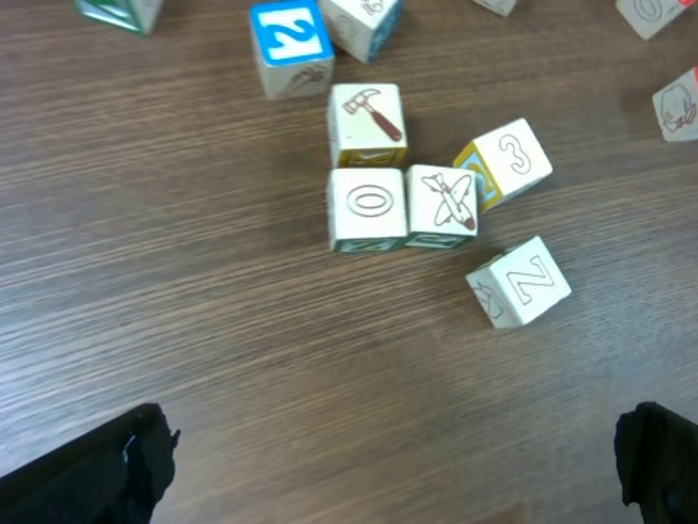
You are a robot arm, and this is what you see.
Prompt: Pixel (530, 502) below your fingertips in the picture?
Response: yes

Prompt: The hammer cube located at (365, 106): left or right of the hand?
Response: left

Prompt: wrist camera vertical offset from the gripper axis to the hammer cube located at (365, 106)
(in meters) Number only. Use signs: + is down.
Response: -0.043

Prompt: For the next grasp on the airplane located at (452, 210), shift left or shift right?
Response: right

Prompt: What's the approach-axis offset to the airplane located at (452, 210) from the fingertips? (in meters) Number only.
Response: 0.127

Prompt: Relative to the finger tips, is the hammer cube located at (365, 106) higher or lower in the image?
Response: higher

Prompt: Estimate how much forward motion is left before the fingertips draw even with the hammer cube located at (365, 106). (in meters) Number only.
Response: 0.145

